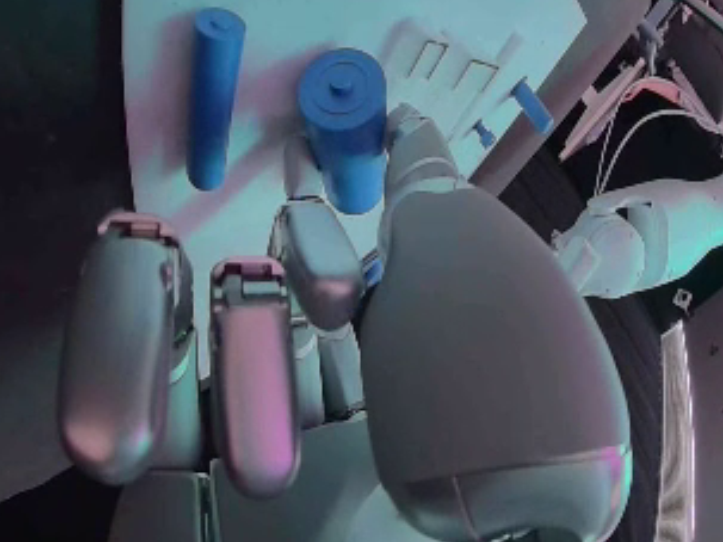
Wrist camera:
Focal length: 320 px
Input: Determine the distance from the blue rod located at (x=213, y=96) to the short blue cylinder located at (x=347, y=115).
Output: about 4.7 cm
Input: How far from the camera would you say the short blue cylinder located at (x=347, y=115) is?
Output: about 11.0 cm
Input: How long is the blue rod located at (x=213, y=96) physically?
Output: about 4.8 cm
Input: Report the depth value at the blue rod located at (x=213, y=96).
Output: about 8.0 cm
